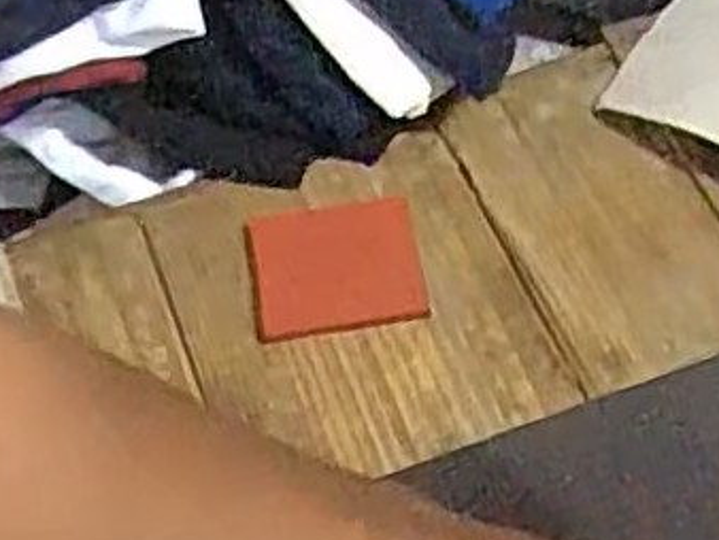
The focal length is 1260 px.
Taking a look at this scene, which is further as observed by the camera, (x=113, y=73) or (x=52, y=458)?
(x=113, y=73)

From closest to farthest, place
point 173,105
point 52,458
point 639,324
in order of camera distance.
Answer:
point 52,458 < point 639,324 < point 173,105

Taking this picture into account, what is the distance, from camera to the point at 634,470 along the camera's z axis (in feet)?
1.742

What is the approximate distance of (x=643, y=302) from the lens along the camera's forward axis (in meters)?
0.690

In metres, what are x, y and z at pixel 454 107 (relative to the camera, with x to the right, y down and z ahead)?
(0.057, -0.098, 0.758)

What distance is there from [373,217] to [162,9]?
0.167 m

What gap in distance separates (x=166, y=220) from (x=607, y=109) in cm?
27.1

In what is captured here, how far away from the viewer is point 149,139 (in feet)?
2.540

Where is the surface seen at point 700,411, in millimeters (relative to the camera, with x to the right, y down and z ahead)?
(142, 59, 534)

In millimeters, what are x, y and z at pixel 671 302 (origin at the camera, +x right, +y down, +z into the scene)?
(169, 18, 689)

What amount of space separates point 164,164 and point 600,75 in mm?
275

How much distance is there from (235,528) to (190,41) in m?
0.427

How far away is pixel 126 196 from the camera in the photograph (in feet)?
2.545

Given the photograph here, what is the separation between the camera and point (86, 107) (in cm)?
75.4

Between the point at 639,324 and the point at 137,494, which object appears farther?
the point at 639,324

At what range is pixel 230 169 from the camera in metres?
0.771

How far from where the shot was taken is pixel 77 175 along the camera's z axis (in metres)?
0.779

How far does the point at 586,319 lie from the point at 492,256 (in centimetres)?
6.3

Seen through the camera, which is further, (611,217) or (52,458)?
(611,217)

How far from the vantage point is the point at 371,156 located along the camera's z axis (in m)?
0.758

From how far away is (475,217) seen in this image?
28.37 inches

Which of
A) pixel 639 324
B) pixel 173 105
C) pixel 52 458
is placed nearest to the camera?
pixel 52 458

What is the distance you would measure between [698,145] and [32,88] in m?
0.387
